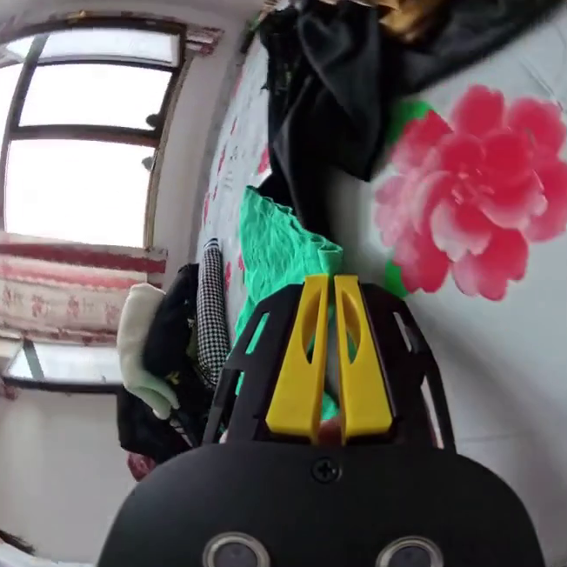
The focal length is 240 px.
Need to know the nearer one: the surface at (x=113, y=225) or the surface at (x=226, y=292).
The surface at (x=226, y=292)
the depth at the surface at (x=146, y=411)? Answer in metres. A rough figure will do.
0.75 m
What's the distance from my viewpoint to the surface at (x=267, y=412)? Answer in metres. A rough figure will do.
0.07 m
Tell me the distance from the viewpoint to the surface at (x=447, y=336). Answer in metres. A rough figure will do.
0.12 m
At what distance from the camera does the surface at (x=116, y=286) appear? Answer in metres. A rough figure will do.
1.75 m
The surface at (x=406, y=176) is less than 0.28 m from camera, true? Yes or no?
Yes
